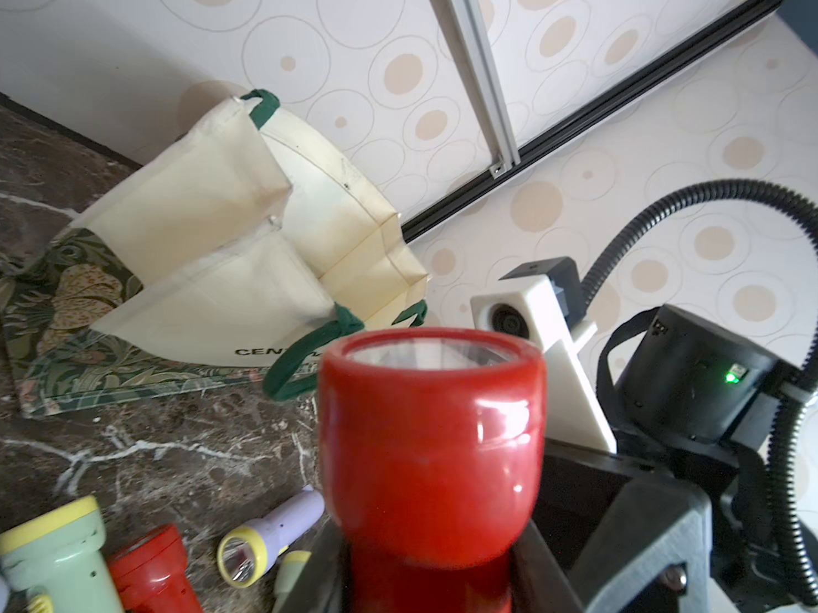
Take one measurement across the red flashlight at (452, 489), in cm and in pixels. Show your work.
True size ≈ 3.9 cm
Opposite edges: (323, 489), (537, 489)
Size in pixels = 537 - 323 = 214 px
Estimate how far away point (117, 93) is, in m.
0.408
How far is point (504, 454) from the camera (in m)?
0.061
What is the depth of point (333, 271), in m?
0.544
